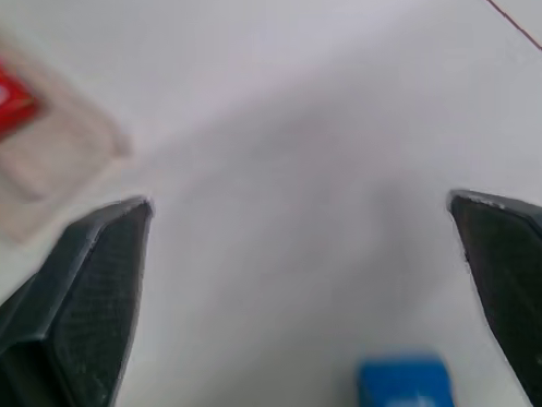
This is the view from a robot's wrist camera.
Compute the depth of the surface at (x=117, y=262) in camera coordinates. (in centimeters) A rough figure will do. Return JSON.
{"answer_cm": 8}
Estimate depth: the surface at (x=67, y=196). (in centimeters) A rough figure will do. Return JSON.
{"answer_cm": 17}
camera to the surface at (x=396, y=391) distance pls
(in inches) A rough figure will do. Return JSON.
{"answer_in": 5}
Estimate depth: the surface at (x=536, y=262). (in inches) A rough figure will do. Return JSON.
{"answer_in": 3}
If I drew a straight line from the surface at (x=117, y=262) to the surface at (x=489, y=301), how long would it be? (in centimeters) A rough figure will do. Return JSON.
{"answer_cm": 7}
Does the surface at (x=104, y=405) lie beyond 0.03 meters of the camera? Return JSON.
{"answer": true}
